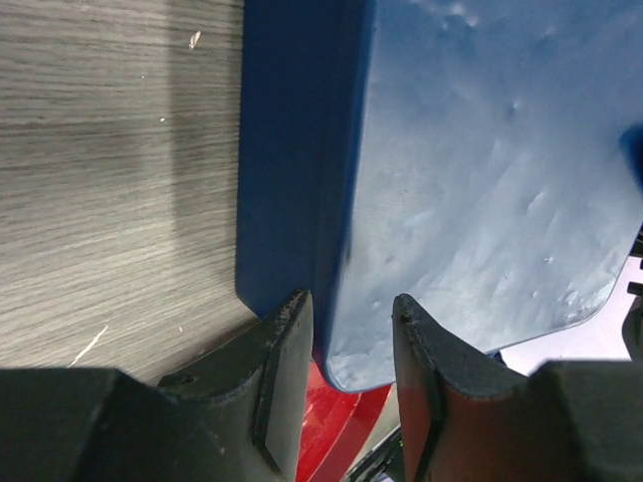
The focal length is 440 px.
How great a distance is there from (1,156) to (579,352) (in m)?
0.830

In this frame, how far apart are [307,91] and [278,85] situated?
0.69 inches

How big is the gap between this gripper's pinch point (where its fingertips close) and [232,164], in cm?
7.5

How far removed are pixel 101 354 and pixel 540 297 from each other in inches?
7.88

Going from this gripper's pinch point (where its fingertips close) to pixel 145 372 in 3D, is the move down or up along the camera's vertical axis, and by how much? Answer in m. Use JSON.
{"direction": "down", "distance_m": 0.041}

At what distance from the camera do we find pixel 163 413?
1.69 inches

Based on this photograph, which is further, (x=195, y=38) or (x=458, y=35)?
(x=195, y=38)

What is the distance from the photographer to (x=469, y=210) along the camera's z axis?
0.508 feet

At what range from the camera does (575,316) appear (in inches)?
9.25

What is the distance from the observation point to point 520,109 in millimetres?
143

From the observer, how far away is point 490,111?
0.137m

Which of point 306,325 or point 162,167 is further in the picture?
point 162,167

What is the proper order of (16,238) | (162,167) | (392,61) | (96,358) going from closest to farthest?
(392,61) < (16,238) < (162,167) < (96,358)

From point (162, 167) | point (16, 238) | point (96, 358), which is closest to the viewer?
point (16, 238)

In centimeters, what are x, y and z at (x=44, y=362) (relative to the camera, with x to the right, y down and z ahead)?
(-10.0, 4.4, 16.4)

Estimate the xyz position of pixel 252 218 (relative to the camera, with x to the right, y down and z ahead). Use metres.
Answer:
(-0.028, -0.009, 0.184)

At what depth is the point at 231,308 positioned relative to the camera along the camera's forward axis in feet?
0.743

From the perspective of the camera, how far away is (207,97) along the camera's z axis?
0.158 meters

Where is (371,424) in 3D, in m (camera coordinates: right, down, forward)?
(0.050, 0.184, 0.430)

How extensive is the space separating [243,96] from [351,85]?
65 mm

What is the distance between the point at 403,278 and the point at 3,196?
0.406 feet

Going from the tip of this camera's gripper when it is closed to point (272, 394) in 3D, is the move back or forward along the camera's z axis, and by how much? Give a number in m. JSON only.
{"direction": "back", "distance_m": 0.072}

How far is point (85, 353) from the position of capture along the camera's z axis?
175 millimetres

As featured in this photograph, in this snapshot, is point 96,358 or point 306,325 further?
point 96,358

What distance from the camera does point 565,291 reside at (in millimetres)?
218

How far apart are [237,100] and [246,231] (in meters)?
0.055

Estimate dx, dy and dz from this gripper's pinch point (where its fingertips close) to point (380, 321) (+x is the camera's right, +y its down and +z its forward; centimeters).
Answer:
(1.2, 1.1, 0.9)
